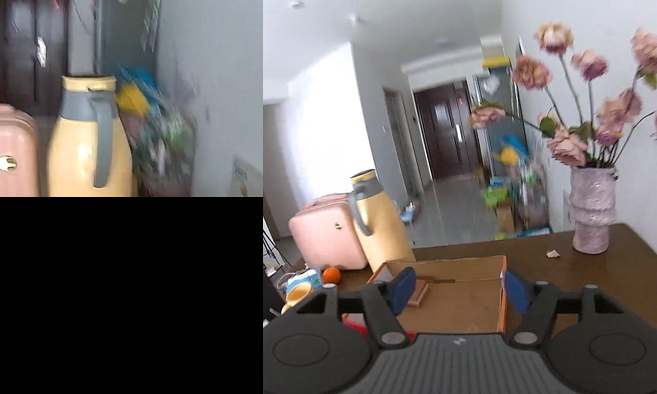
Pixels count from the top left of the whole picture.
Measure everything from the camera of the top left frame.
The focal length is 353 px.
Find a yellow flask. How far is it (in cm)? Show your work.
Location: (90, 171)
Edge pixels: (47, 172), (132, 172)
Apparent size = 132 - 47 = 85 px
True size ≈ 13.4 cm
Depth = focal length × true size / apparent size = 353 × 13.4 / 85 = 55.6 cm
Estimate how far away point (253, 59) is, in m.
1.531
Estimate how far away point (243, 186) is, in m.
1.623
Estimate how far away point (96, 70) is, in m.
3.203
